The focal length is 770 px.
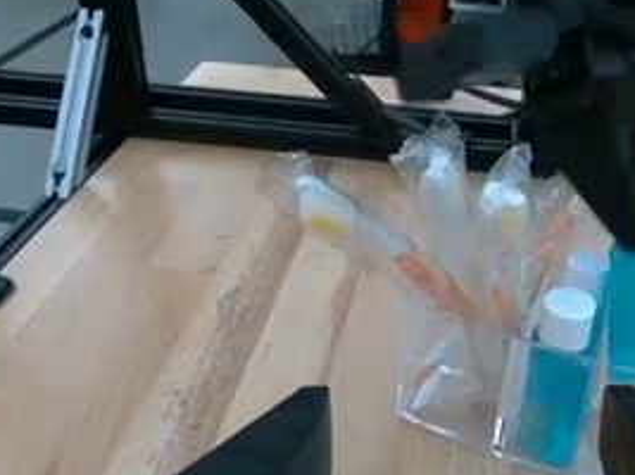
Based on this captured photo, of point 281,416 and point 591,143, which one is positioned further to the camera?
point 591,143

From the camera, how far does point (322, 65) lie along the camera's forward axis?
606 mm

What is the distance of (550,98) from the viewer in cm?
29.9

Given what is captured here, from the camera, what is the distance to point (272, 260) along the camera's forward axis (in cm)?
51.6

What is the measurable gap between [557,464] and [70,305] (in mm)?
297

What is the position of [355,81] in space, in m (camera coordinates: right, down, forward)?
(0.032, -0.122, 0.617)

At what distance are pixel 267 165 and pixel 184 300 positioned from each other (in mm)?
181

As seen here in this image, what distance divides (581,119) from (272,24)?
0.348 meters

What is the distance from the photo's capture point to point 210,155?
2.115 feet

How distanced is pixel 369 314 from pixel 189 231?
0.153 m

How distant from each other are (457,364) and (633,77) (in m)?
0.191

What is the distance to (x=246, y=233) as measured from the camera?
1.780ft

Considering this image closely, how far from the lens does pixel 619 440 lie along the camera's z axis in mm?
94

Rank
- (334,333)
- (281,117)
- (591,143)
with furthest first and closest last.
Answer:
(281,117), (334,333), (591,143)

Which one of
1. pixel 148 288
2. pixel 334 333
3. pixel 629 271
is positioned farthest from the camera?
pixel 148 288

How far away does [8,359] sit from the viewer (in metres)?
0.437

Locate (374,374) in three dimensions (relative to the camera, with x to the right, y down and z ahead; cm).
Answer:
(3.2, 7.5, 42.0)

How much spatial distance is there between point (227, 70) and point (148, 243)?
31.5 cm

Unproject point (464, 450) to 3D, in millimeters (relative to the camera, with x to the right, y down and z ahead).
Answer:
(73, 105, 372)

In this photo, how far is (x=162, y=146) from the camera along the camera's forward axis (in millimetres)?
658

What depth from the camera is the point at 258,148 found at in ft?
2.140

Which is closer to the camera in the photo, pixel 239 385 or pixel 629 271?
pixel 629 271

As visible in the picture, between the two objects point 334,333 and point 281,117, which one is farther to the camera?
point 281,117
